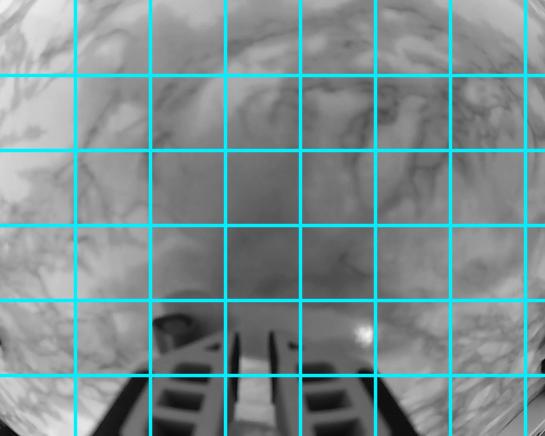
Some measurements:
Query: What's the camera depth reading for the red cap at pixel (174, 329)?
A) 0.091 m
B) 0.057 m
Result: A
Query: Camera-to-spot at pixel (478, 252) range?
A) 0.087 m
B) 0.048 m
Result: A
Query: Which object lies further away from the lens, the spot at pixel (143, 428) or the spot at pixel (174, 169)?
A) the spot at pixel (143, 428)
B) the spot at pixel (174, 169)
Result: B
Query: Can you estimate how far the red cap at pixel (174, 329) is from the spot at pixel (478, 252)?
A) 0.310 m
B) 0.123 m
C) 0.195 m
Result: B
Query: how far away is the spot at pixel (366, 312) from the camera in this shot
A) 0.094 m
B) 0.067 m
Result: A
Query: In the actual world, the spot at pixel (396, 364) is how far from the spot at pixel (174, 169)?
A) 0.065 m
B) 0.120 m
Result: B
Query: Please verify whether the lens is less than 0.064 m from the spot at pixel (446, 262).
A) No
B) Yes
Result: A
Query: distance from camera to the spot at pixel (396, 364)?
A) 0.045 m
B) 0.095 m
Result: B
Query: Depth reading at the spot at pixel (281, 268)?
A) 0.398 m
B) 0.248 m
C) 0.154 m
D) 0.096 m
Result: D
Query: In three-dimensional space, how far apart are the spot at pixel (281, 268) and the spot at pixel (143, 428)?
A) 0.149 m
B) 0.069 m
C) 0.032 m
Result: B
